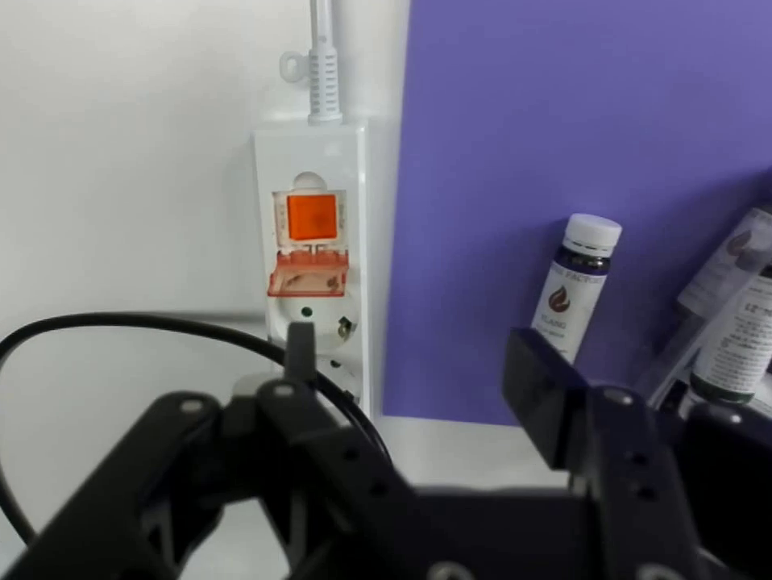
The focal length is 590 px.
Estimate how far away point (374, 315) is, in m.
0.309
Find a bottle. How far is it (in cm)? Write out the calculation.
Position in the image: (581, 264)
Edge pixels: (547, 275), (599, 294)
Size in pixels = √((599 - 547)² + (294 - 275)²) = 55 px
Real size ≈ 2.4 cm
Depth = focal length · real size / size in pixels = 590 · 2.4 / 55 = 25.7 cm
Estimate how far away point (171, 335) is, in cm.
33.5
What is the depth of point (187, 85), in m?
0.281
